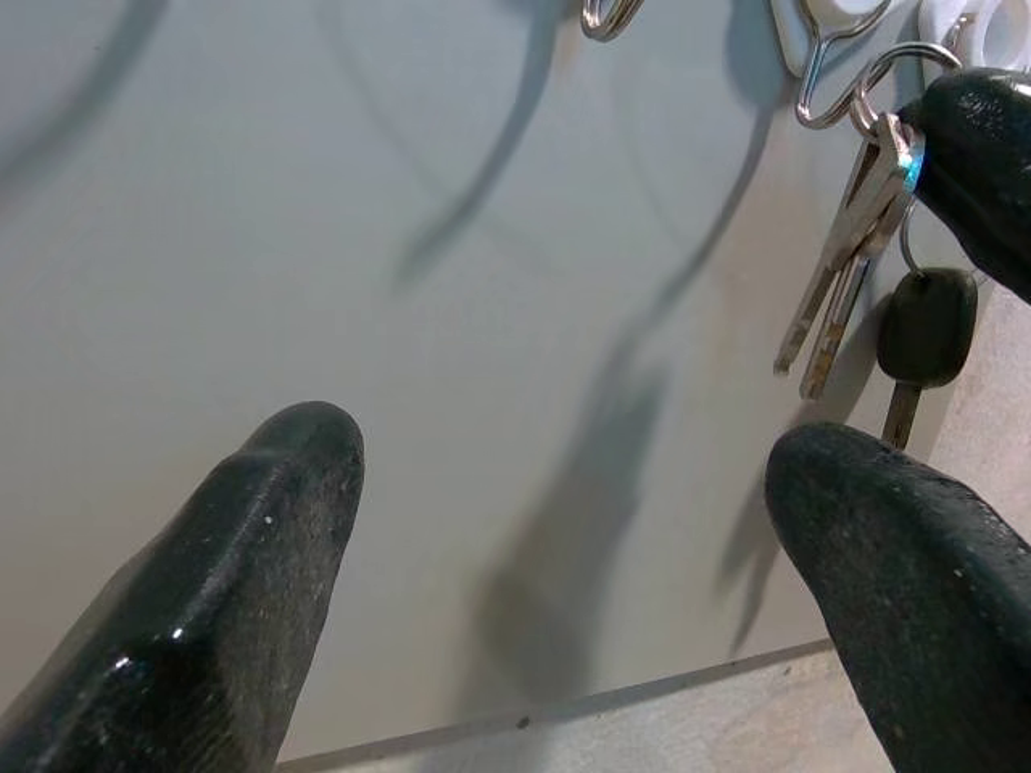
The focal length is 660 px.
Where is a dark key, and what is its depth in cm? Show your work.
Location: (925, 338)
Edge pixels: (906, 443), (938, 269)
Apparent span = √((938 - 906)² + (443 - 269)²) = 177 px
True span ≈ 5.1 cm
Depth = focal length × true span / apparent span = 660 × 5.1 / 177 = 19.0 cm
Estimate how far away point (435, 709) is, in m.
0.157
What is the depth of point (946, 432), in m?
0.228
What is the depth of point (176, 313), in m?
0.104
